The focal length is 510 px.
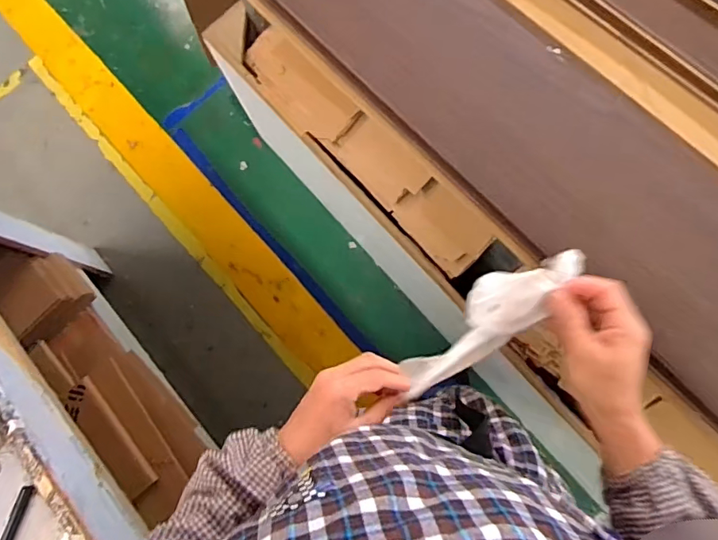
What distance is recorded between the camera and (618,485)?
1.353 ft

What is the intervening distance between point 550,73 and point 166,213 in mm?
1192

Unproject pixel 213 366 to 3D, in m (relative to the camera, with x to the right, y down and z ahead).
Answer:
(-0.416, 0.271, 1.409)

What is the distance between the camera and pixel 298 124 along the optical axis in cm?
99.9

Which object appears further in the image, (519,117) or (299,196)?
(299,196)

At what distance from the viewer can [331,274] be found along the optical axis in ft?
4.885

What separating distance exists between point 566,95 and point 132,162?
1.329m

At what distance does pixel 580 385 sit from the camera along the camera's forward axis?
0.433 meters

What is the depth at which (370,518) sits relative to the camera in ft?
0.946

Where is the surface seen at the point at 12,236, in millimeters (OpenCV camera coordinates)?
(-765, -74, 1059)

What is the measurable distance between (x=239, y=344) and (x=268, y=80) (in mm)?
745

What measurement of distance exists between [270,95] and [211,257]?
58.6 centimetres

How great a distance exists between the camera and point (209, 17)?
111.0cm

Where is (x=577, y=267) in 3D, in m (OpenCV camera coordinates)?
(0.196, -0.003, 0.477)

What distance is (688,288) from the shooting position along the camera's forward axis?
647mm

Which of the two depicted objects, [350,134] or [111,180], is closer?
[350,134]

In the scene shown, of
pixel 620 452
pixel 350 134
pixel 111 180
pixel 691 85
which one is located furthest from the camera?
pixel 111 180

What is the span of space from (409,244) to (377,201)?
10.1 centimetres

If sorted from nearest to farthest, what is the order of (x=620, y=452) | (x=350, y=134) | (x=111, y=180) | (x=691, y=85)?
(x=620, y=452) → (x=691, y=85) → (x=350, y=134) → (x=111, y=180)

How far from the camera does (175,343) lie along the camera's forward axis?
1.427 metres

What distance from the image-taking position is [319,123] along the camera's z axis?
97.7 centimetres

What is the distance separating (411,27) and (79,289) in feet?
3.292

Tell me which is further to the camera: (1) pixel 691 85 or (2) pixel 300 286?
(2) pixel 300 286
